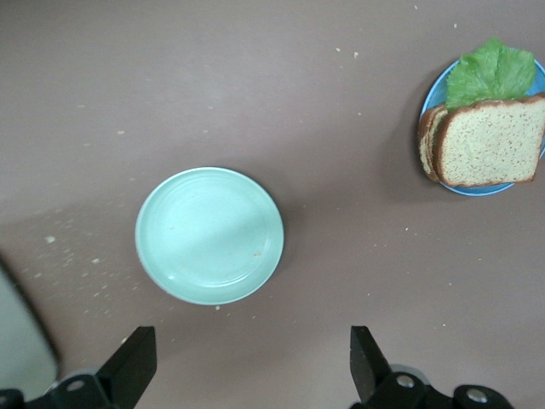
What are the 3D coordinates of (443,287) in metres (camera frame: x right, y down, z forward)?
(0.272, 0.128, 0.530)

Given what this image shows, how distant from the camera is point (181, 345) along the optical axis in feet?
1.679

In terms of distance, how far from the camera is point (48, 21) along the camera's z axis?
39.0 cm

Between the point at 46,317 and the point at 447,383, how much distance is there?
66.5 centimetres

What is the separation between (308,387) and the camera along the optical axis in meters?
0.554

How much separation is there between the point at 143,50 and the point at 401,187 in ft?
1.292

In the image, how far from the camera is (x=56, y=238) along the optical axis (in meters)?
0.452

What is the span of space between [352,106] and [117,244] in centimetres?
37.8

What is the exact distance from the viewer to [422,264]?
517mm

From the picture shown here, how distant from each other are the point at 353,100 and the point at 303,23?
0.117m

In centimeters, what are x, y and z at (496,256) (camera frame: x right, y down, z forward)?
(35.5, 7.8, 52.6)

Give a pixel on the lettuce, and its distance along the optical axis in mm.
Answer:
(489, 73), 418 mm

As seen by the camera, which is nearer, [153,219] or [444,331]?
[153,219]

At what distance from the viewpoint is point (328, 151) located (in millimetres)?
459

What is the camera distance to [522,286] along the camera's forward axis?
1.786ft

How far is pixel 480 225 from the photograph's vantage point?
1.674 ft

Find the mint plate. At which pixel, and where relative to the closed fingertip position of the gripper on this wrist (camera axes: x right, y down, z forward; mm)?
(209, 235), offset (-82, -23, 302)

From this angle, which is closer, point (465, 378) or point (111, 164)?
point (111, 164)

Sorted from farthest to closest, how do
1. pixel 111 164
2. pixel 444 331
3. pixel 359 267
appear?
pixel 444 331
pixel 359 267
pixel 111 164
